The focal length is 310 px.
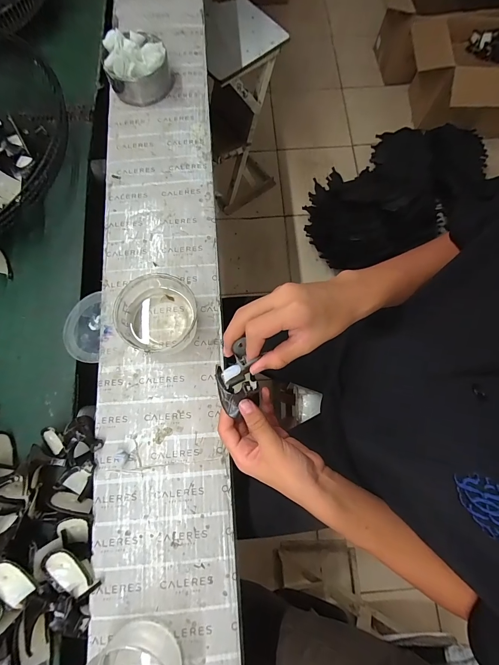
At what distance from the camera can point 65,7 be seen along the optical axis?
791 mm

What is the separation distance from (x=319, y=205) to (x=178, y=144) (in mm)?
992

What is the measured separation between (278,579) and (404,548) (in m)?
1.004

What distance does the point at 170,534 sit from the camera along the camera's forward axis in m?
0.419

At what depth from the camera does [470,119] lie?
4.983 ft

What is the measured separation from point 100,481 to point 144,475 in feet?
0.215

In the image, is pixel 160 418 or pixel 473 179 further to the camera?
pixel 473 179

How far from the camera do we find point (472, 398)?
216mm

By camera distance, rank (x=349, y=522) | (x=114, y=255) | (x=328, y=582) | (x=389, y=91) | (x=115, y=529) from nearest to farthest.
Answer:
1. (x=349, y=522)
2. (x=115, y=529)
3. (x=114, y=255)
4. (x=328, y=582)
5. (x=389, y=91)

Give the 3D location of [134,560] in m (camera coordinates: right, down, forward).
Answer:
(-0.158, 0.312, 0.412)

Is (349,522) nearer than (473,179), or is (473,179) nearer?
(349,522)

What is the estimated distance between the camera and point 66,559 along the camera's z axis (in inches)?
15.91

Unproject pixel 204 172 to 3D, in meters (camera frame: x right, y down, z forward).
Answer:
(-0.084, -0.300, 0.585)

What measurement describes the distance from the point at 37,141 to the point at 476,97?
1776 mm

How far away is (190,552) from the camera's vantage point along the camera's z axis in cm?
41.4

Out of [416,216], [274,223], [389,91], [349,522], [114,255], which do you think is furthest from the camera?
[389,91]

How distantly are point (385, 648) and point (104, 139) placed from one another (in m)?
1.078

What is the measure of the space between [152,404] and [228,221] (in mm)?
1259

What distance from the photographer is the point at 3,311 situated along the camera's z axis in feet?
1.749

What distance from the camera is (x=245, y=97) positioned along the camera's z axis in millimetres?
1138

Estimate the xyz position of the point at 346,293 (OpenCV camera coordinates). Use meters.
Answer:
(0.098, -0.040, 0.314)

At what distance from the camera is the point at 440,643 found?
583mm

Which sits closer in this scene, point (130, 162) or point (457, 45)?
point (130, 162)
